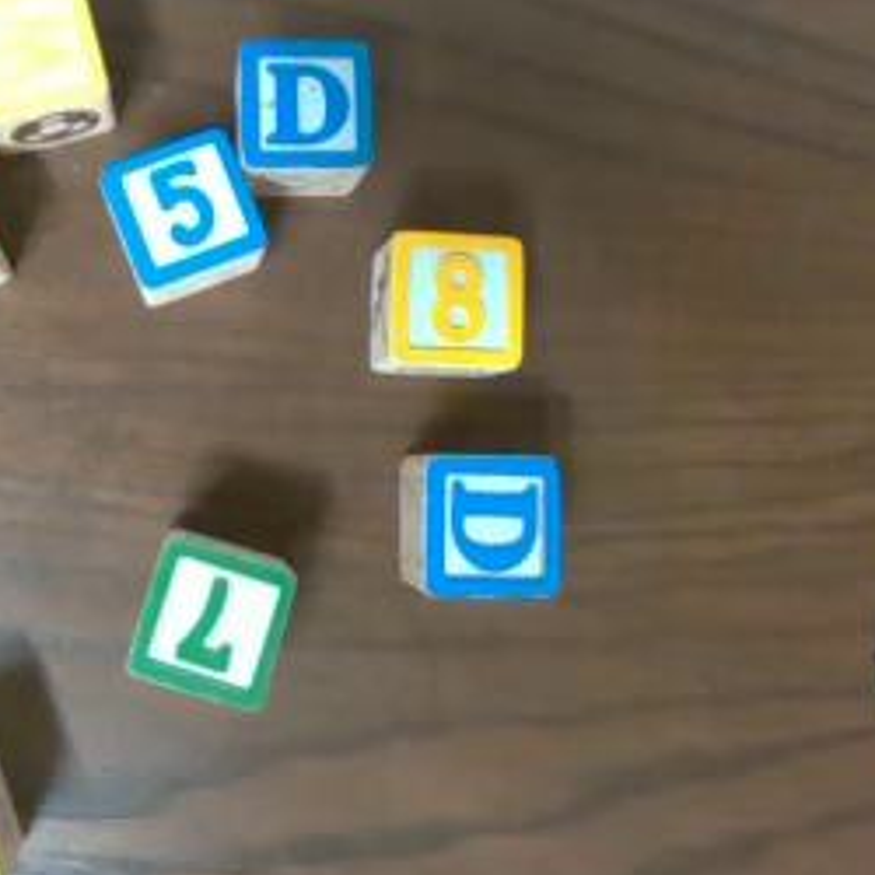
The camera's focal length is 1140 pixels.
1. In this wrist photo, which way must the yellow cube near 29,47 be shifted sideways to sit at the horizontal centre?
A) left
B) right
B) right
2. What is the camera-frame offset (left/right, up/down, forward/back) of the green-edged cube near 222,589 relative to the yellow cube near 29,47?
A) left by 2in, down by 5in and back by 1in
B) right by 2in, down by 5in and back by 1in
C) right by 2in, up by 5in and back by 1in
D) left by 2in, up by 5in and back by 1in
B) right by 2in, down by 5in and back by 1in
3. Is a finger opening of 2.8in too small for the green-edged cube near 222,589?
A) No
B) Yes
A) No
